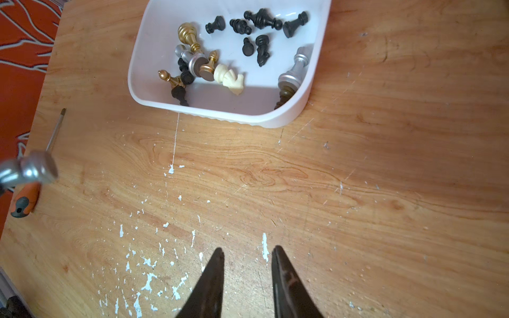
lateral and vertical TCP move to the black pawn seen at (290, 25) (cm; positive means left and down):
-4.8, -12.1
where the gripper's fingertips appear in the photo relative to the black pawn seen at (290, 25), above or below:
below
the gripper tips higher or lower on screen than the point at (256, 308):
higher
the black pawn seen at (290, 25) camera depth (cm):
21.3
